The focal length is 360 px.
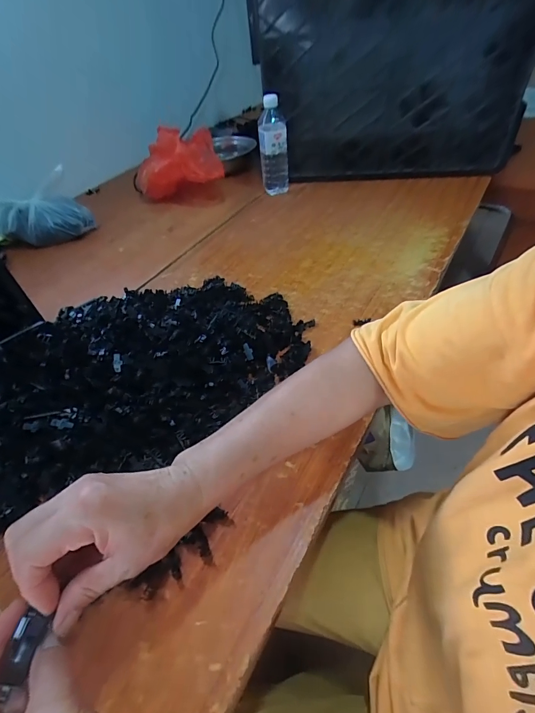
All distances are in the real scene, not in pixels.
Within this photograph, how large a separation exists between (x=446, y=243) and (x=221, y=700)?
0.80 m

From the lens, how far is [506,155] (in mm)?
952

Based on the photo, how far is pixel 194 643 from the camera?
32.2 centimetres

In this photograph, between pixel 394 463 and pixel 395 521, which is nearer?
pixel 395 521

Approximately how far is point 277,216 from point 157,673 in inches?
34.09

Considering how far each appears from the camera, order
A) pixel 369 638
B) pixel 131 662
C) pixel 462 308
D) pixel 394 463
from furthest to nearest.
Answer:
pixel 394 463
pixel 369 638
pixel 131 662
pixel 462 308

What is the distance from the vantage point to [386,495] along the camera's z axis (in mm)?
958

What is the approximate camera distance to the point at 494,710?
0.705 ft

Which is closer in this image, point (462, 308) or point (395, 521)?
point (462, 308)

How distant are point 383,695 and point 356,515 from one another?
173mm

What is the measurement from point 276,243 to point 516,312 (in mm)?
620

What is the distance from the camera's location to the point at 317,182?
100.7 centimetres

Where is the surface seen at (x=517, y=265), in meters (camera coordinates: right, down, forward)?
(0.176, -0.064, 0.252)

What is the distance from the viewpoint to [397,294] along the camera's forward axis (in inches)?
25.10

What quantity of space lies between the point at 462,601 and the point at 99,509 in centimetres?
25.6

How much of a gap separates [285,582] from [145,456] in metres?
0.21

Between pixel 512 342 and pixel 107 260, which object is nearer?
pixel 512 342

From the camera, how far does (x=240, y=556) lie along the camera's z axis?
368 mm

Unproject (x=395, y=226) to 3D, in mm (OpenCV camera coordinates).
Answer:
(288, -292, 802)

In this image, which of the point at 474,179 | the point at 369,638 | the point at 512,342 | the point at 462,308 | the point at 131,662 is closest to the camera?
the point at 512,342

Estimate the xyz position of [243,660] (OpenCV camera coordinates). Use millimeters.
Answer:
(-21, 266, 312)

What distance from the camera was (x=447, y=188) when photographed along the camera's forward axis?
934mm

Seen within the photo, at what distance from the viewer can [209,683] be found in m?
0.30
